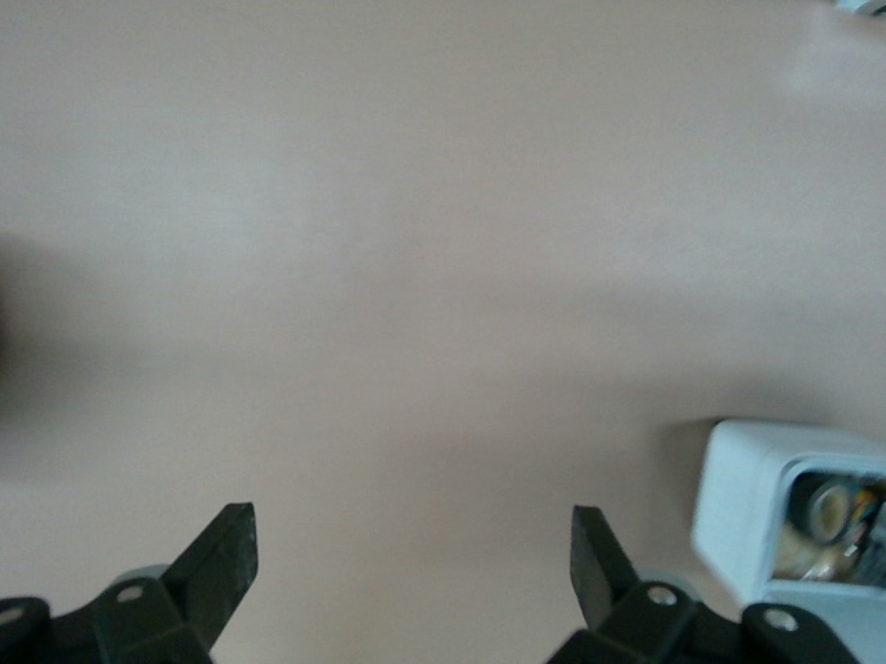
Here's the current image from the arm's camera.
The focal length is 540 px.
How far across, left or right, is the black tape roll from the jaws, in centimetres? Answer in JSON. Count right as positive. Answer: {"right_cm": 31.6}
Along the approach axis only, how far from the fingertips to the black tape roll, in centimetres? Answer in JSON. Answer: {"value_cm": 26.2}
